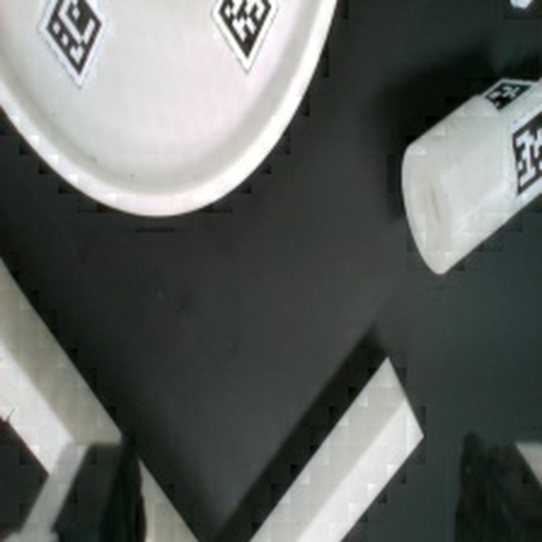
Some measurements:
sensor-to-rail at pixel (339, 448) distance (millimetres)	247
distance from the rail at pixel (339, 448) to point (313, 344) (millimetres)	41
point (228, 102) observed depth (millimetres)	212
